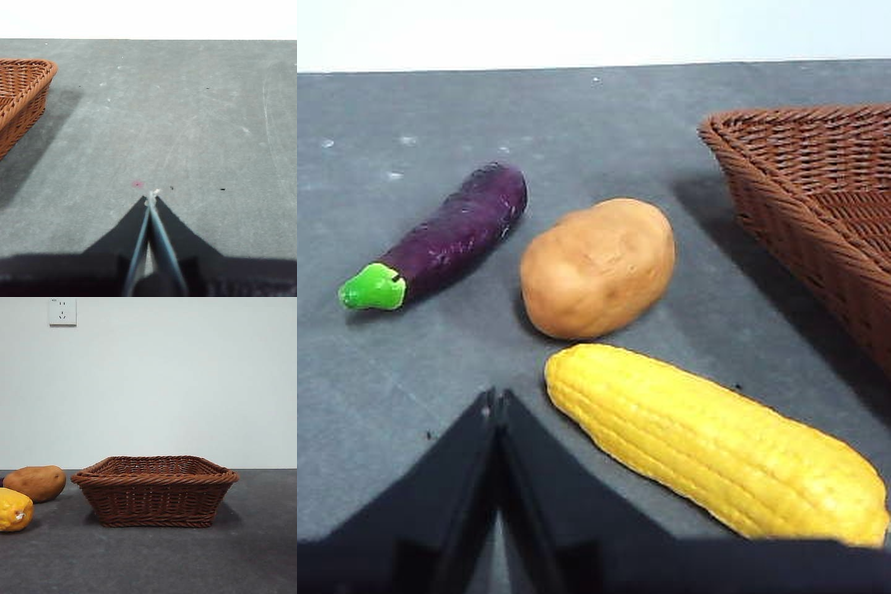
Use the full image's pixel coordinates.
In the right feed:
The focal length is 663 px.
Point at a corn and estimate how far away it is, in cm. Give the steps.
Location: (713, 440)
Endpoints: (691, 502), (741, 395)
Apparent span = sqrt((741 - 691)^2 + (502 - 395)^2) = 118 px
True span ≈ 4.4 cm
Distance from the camera = focal length * true span / apparent span = 663 * 4.4 / 118 = 24.7 cm
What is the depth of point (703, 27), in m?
0.76
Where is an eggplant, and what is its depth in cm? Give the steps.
Location: (444, 236)
Endpoints: (419, 224), (462, 273)
Apparent span = sqrt((462 - 419)^2 + (273 - 224)^2) = 65 px
True span ≈ 3.7 cm
Distance from the camera = focal length * true span / apparent span = 663 * 3.7 / 65 = 37.7 cm
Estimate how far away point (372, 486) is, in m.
0.26
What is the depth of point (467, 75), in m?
0.71
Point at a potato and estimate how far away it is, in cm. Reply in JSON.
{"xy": [597, 265], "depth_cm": 31.1}
